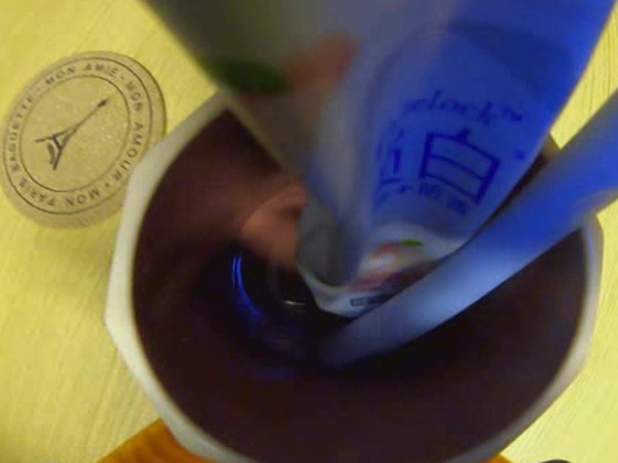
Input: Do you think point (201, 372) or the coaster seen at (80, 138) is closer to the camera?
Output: point (201, 372)
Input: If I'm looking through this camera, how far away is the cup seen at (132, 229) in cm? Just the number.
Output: 5.9
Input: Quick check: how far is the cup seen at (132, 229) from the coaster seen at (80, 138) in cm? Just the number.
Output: 15.0
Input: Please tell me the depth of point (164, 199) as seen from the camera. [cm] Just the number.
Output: 6.5
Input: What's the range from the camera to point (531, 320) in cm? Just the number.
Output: 7.1
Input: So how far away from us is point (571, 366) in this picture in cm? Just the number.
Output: 5.8
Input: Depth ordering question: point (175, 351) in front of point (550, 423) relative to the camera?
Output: yes
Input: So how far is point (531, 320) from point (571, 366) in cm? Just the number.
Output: 1.5
